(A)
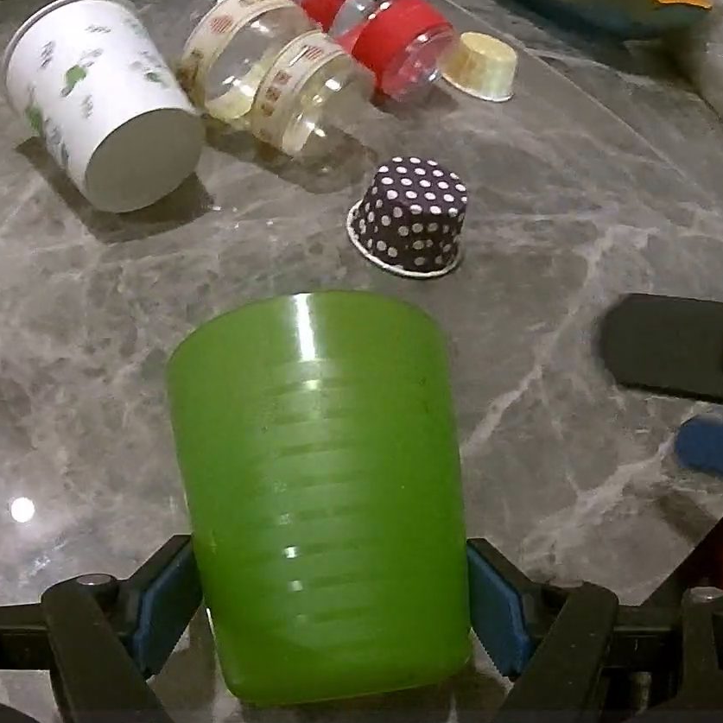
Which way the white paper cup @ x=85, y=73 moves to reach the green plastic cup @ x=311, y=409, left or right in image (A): right.
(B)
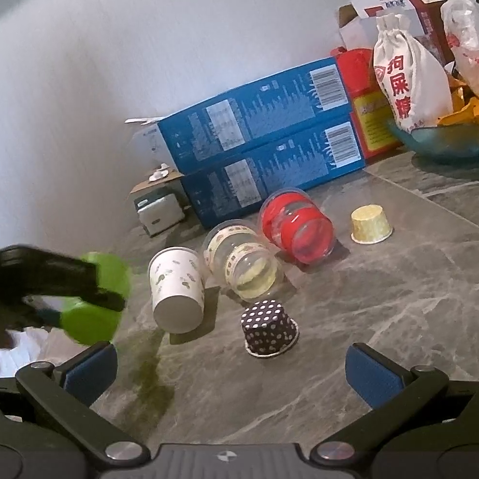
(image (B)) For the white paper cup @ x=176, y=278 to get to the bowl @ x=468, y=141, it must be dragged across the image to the right.
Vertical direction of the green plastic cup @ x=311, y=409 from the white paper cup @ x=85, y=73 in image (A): down
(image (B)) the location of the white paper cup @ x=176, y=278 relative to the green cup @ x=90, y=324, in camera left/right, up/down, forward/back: 75 mm to the right, 41 mm up and 49 mm forward
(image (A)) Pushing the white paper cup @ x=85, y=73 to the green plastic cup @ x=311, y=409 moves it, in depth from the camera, closer
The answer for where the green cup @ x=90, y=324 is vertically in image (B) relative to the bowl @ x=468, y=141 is down.
